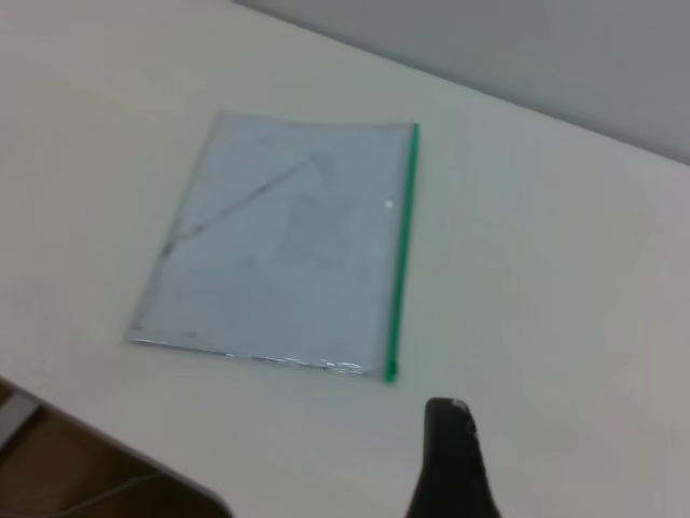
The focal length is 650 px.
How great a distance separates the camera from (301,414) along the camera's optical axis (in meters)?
0.54

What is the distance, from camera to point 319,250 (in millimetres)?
644

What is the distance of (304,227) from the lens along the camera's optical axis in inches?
26.04

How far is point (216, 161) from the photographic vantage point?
27.96 inches

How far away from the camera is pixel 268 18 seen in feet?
2.88

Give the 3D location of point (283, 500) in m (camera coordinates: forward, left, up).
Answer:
(0.496, 0.042, -0.177)

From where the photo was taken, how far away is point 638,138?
761 mm

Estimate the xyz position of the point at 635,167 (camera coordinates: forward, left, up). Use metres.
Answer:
(0.745, -0.333, 0.109)

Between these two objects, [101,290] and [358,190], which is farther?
[358,190]

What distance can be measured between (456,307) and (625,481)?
198 mm

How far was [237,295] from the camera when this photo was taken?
60.7cm

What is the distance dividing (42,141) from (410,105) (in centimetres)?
41.5

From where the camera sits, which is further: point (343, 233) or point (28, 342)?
point (343, 233)

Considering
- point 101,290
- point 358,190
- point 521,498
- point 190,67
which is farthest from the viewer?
point 190,67

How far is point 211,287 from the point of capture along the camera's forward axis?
2.000 feet

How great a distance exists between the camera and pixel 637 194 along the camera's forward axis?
2.357 feet

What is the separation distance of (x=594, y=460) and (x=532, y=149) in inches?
14.31

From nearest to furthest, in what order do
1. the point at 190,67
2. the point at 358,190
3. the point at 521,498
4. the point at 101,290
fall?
1. the point at 521,498
2. the point at 101,290
3. the point at 358,190
4. the point at 190,67

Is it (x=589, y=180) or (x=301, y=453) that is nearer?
(x=301, y=453)

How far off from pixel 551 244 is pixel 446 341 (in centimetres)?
16.8

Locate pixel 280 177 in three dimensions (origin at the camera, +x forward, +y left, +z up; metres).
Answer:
(0.701, 0.062, 0.093)

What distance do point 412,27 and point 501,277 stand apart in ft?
1.14

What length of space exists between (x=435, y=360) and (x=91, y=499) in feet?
3.20
